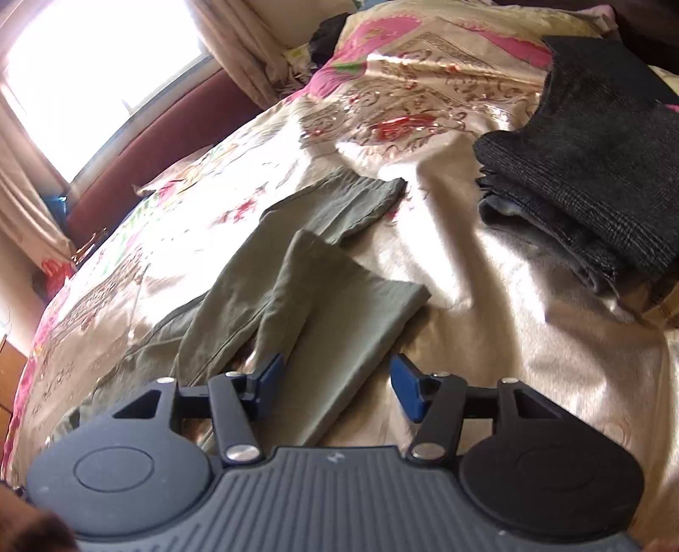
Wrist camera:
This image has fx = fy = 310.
Question: i need the depth for point (442,393)
Report lengths in centimeters. Format: JSON
Answer: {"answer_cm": 8.0}

Question: How far is point (421,212) from me, looking through this camera, in centimeters? Format: JSON
Answer: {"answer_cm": 25.6}

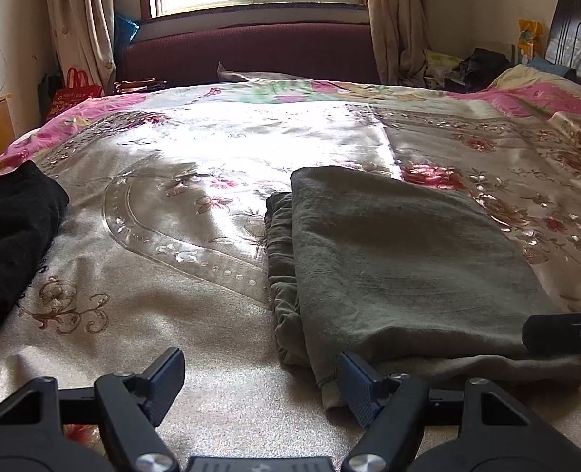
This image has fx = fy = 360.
Question: i need the depth for point (348,387)
Report lengths in centimeters. Format: JSON
Answer: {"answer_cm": 12.3}

Question: How far is point (455,321) from me, looking through this camera, in centimeters? Format: JSON
Answer: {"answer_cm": 19.1}

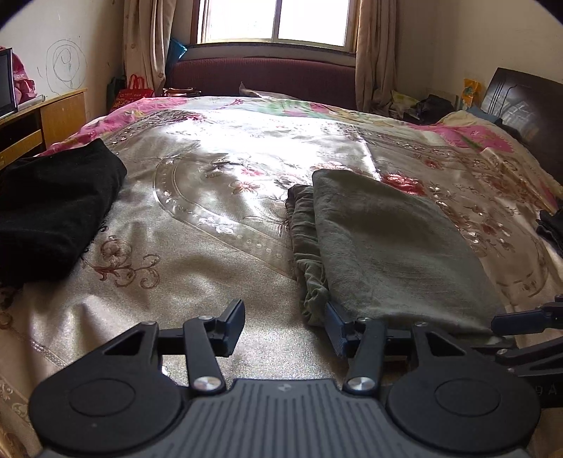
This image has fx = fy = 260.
Question: i need the depth for point (143,99)
Report lengths in centimeters. Format: JSON
Answer: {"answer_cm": 100.2}

Question: How far is point (407,339) from me, looking through this camera, in centimeters? Format: JSON
Answer: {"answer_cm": 8.9}

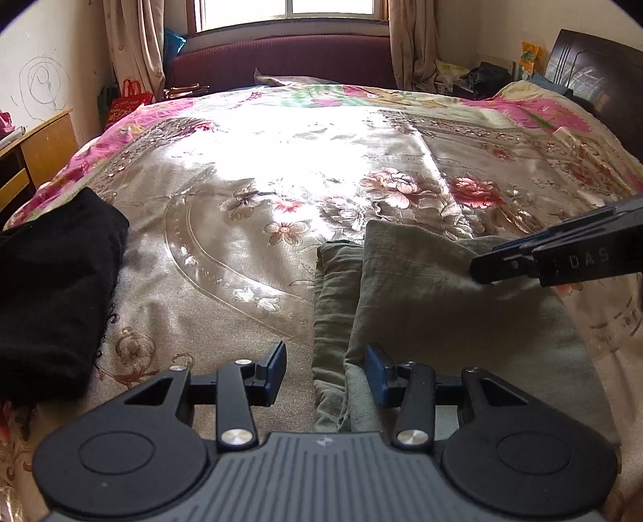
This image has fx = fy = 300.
Question: i need the depth for point (379,262)
Report lengths in centimeters. Format: JSON
Answer: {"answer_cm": 16.3}

Question: How far is point (532,151) from me, looking through this camera, in centimeters? Format: JSON
Answer: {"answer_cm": 58.1}

